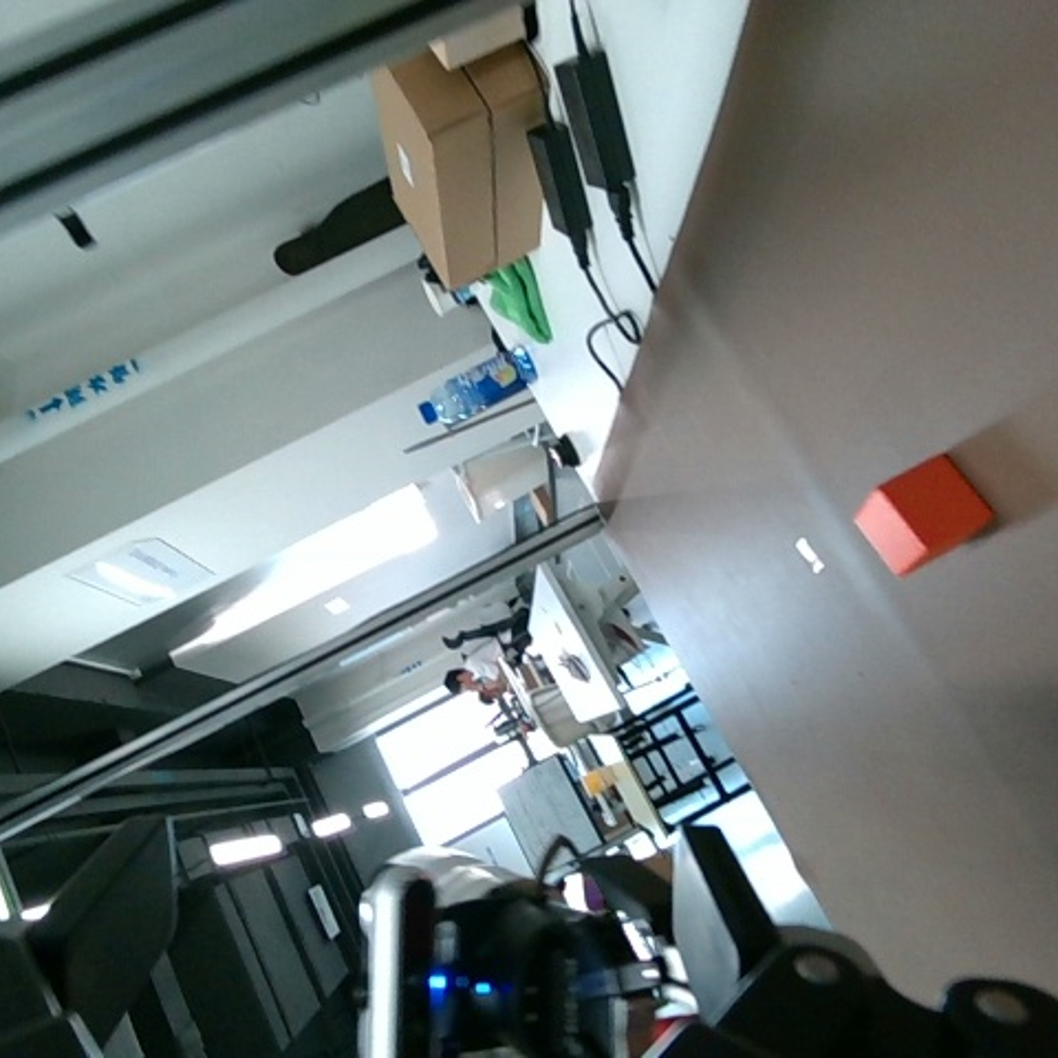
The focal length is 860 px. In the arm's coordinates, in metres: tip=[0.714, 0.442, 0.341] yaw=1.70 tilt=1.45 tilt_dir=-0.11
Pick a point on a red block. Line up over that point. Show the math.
Red block: at (926, 512)
Where the gripper would land: right of the image
Offset right in the image ≈ 0.016 m (measured in the arm's xy plane; from this camera angle, the point appears left of the landing spot)
Offset up in the image ≈ -0.320 m
Image right, in the arm's axes = (cos(yaw), sin(yaw)) = (cos(1.70), sin(1.70)) = (-0.129, 0.992)
Image up, in the arm's axes = (-sin(yaw), cos(yaw)) = (-0.992, -0.129)
Move = offset right × image right + offset up × image up = 0.016 × (-0.129, 0.992) + (-0.320) × (-0.992, -0.129) = (0.315, 0.057) m
Goal = tip + move = (0.714, 0.442) + (0.315, 0.057) = (1.029, 0.499) m
Length of the move = √(0.315² + 0.057²) = 0.320 m
Lined up before moving (within 0.02 m)? 0.320 ≥ 0.02, so no
